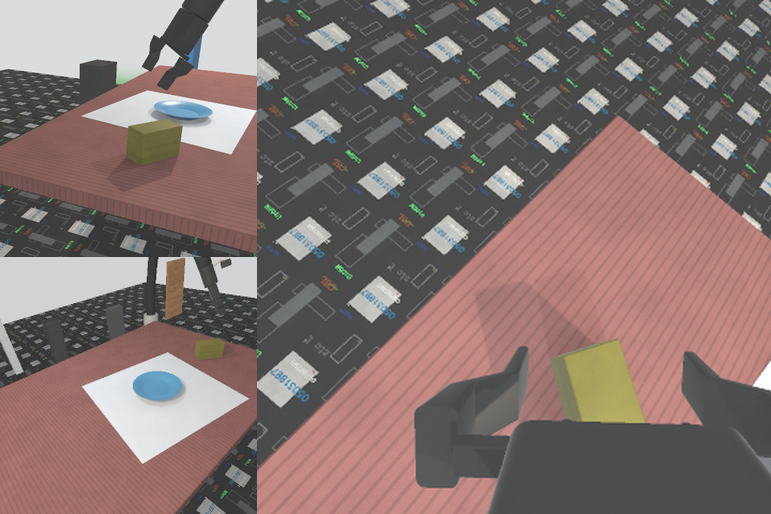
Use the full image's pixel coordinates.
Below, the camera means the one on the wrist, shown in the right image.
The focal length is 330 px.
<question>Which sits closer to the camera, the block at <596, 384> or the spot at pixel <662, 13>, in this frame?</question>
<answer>the block at <596, 384></answer>
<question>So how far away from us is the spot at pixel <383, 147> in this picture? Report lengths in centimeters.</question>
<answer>~146.1 cm</answer>
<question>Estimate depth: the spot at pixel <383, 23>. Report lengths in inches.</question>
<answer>~65.6 in</answer>
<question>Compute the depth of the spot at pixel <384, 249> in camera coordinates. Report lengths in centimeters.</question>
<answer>~132.7 cm</answer>
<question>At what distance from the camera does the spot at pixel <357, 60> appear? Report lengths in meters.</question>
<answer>~1.590 m</answer>
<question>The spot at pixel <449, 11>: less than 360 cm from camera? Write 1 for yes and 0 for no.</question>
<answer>1</answer>
